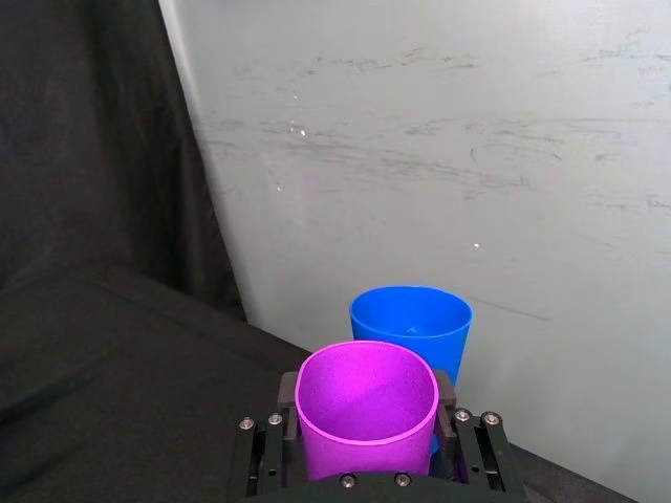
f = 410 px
Camera-to-point at (25, 462) range?
Options: 0.524 metres | 0.364 metres | 0.252 metres
Answer: 0.364 metres
With the point at (354, 454) as zero, what's the depth of the point at (141, 449)?
Options: 1.098 metres | 0.243 metres | 0.115 metres | 0.517 metres
Answer: 0.243 metres
does the camera sit more than 0.3 metres from the point at (494, 176)
Options: Yes | No
Answer: Yes
Tell me how far into the scene the point at (111, 245) sits, measured from the camera.
Options: 0.789 metres | 0.370 metres | 1.683 metres | 0.174 metres
Answer: 0.789 metres
what's the real distance the point at (494, 176) to the point at (354, 454)
Options: 0.219 metres | 0.478 metres | 0.100 metres
Answer: 0.478 metres
